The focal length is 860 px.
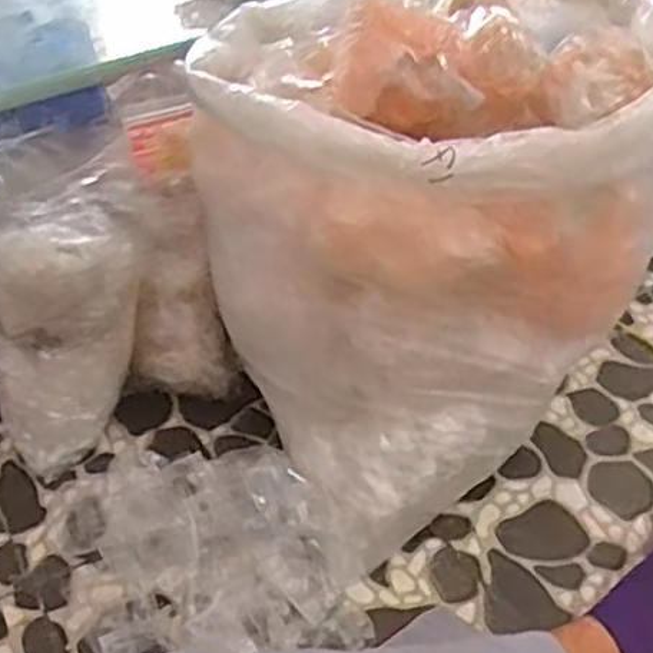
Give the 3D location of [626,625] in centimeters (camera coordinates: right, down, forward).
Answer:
(27.3, 27.4, 80.9)

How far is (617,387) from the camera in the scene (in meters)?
1.116

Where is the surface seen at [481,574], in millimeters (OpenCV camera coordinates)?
(161, 260, 912)

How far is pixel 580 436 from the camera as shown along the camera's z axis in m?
1.045

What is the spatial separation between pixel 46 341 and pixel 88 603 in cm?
28.0

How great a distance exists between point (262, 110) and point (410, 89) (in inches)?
5.49

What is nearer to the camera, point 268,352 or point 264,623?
point 264,623

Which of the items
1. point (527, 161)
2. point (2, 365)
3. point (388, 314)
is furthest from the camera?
point (2, 365)

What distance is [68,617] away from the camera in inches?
34.03

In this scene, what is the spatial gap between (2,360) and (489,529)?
56.4 centimetres

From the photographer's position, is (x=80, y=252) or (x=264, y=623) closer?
(x=264, y=623)

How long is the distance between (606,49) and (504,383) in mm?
323

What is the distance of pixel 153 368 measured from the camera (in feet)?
3.365

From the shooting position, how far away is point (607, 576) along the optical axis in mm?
906

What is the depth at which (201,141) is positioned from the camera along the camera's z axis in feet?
2.866

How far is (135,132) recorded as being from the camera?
1.032 meters

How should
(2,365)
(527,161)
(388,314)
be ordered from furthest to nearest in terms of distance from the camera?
(2,365) → (388,314) → (527,161)

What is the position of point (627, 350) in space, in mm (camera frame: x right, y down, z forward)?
(392, 31, 1160)

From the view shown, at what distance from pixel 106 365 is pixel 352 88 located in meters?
0.421

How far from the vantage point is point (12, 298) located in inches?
34.90

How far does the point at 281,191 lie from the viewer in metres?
0.810

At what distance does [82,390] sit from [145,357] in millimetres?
86
